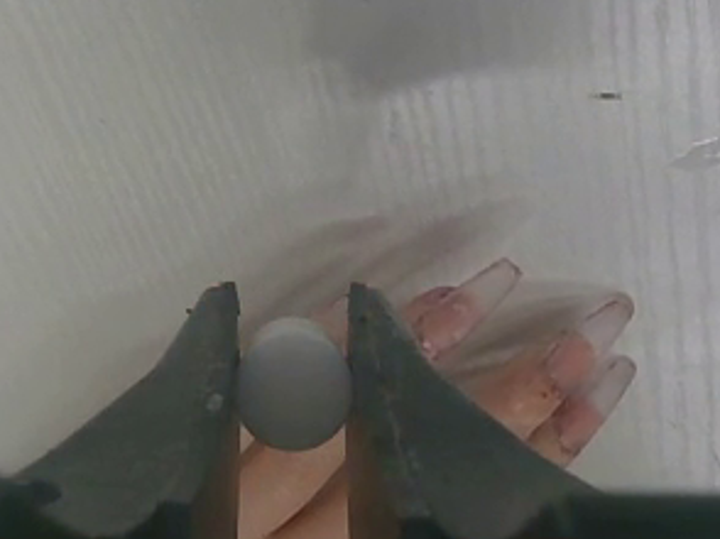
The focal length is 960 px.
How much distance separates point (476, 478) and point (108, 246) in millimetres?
151

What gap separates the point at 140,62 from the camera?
18.4 cm

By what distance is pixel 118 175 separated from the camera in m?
0.201

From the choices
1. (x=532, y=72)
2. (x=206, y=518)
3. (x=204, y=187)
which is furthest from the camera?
(x=204, y=187)

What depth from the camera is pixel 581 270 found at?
199mm

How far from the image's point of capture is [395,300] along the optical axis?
210mm

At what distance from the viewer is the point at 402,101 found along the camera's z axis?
0.181 m

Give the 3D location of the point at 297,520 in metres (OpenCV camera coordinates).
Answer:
(-0.014, 0.054, 0.210)

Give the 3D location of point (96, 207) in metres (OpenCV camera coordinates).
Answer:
(-0.058, -0.014, 0.207)

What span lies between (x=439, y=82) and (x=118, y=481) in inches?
4.64

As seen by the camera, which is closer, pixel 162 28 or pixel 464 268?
pixel 162 28

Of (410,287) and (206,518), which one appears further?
(410,287)

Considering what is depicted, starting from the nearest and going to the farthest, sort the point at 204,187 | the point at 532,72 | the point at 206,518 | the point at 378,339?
the point at 206,518, the point at 378,339, the point at 532,72, the point at 204,187

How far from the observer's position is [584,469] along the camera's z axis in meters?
0.231

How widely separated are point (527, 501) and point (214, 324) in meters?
0.059

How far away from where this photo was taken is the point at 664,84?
0.565ft

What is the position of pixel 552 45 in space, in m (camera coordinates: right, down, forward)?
(0.034, -0.040, 0.171)

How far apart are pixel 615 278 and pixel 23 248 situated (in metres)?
0.132

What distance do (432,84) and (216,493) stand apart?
0.111 meters

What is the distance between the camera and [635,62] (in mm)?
170

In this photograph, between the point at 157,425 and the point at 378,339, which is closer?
the point at 157,425

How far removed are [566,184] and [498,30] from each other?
35 millimetres

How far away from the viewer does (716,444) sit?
0.221 metres
